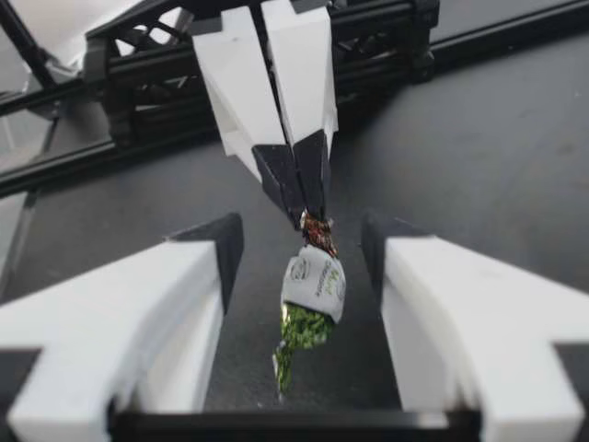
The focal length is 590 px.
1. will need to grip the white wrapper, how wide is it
Around 19 millimeters
